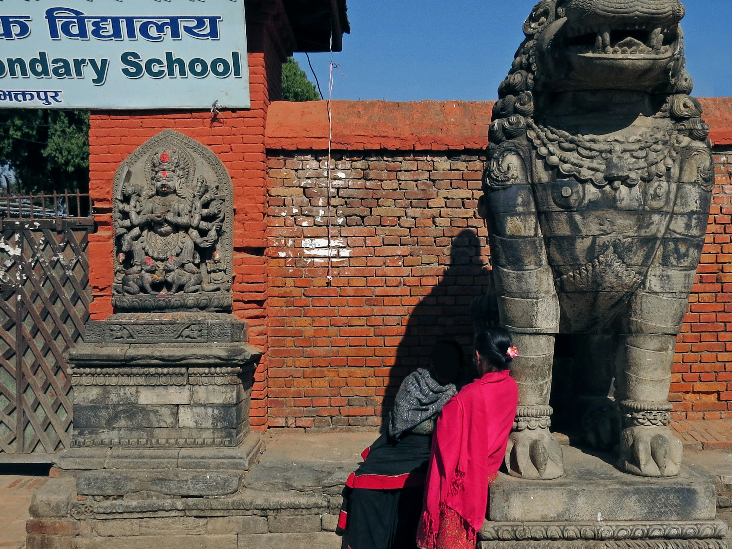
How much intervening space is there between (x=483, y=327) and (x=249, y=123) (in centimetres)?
244

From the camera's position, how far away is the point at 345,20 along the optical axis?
7.09 meters

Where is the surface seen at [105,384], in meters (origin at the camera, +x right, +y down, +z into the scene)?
(-1.68, 0.70, 4.88)

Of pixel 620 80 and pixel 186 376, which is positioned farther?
pixel 186 376

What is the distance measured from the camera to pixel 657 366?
391 centimetres

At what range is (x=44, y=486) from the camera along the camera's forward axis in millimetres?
4807

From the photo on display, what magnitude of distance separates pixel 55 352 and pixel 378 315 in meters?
2.87

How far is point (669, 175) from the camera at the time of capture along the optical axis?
375 cm

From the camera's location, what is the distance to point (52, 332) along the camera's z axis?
21.3ft

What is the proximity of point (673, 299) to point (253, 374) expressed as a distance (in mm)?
2954

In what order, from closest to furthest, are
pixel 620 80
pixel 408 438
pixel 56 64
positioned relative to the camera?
pixel 620 80 < pixel 408 438 < pixel 56 64

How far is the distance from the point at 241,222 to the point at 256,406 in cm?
139

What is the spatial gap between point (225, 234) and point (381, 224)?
1.23 metres

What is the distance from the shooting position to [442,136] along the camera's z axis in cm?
573

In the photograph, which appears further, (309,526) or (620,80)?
(309,526)

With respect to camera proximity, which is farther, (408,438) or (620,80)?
(408,438)

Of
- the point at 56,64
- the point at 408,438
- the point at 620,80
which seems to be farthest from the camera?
the point at 56,64

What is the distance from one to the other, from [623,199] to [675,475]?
4.85ft

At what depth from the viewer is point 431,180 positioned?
5793 mm

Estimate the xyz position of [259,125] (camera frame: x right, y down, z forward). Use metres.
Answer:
(-0.80, -1.14, 5.59)

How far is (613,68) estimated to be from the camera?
11.2 ft

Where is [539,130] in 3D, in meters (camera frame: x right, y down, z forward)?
(0.91, -0.76, 3.79)

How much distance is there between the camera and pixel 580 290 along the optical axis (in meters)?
3.89
